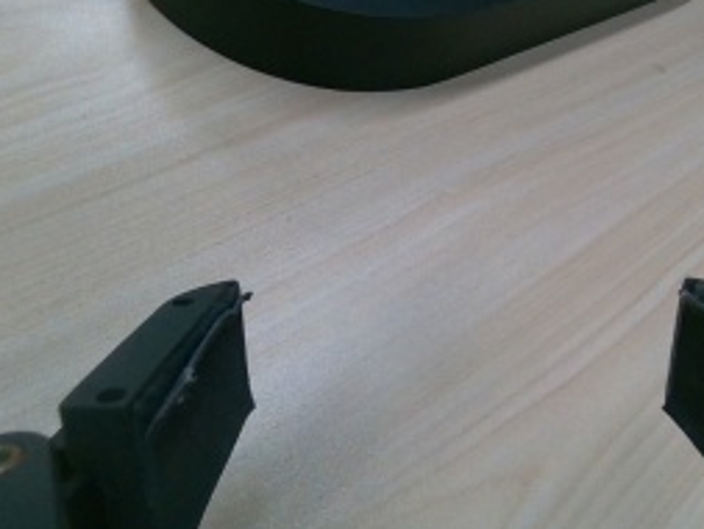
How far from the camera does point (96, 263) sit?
15.2 centimetres

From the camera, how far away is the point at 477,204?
0.607 feet

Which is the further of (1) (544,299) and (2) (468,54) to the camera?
(2) (468,54)

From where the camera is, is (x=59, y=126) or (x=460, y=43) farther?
(x=460, y=43)

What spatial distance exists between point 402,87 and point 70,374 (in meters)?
0.13

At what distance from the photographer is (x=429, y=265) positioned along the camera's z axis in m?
0.17

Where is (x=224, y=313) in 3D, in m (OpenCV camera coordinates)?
(-0.018, 0.007, 0.088)

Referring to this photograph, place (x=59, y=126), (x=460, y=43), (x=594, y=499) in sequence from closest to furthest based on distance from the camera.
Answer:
(x=594, y=499)
(x=59, y=126)
(x=460, y=43)

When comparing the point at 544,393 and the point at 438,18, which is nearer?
the point at 544,393

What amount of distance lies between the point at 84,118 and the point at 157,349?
12.0 centimetres

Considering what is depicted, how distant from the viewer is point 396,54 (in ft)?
0.62

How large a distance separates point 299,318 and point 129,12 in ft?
0.38

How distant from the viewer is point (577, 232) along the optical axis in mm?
187

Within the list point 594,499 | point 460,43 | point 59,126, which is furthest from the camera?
point 460,43

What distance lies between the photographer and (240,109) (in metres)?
0.18

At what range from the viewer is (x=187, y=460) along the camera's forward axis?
0.08 m

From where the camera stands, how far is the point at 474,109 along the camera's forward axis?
8.10 inches

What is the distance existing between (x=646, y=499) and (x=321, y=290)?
9.9cm

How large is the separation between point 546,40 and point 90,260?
18.1cm

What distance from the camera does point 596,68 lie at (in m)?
0.23

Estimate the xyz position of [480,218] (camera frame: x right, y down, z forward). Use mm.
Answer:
(39, -14, 182)

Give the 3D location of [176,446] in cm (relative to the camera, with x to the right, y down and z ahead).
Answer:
(-2.1, 2.2, 7.3)

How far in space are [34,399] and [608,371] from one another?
0.14 m
